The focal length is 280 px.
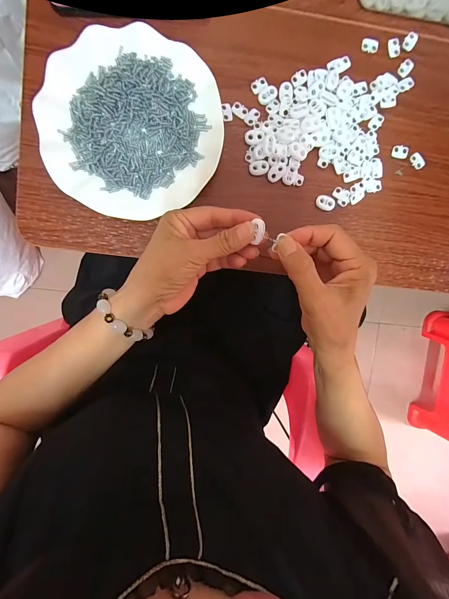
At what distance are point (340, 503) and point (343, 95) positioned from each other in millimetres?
415

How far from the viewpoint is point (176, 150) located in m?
0.30

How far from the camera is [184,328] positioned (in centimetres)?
40.2

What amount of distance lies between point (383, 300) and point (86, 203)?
943mm

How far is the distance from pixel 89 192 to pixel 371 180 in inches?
12.56

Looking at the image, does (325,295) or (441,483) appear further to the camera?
(441,483)

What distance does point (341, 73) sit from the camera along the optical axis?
0.31m

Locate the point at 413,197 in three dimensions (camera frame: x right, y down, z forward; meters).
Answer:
(0.230, -0.123, 0.338)

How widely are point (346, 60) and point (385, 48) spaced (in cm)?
5.0

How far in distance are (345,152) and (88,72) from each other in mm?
292

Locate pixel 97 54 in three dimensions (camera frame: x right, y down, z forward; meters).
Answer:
(-0.130, -0.251, 0.285)

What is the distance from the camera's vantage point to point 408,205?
338 mm

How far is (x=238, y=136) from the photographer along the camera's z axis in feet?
1.04

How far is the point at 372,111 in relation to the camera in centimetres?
32.1

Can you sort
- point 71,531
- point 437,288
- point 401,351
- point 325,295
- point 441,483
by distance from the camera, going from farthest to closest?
1. point 441,483
2. point 401,351
3. point 437,288
4. point 71,531
5. point 325,295

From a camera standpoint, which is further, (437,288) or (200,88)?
(437,288)

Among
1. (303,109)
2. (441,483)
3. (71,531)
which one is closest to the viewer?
(71,531)

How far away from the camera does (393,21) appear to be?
313 mm

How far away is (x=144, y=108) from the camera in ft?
0.97

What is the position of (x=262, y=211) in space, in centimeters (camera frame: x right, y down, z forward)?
(4.6, -10.6, 33.5)

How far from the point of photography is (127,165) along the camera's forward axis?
11.87 inches

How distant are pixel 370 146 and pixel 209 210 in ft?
0.72

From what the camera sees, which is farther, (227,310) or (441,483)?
(441,483)
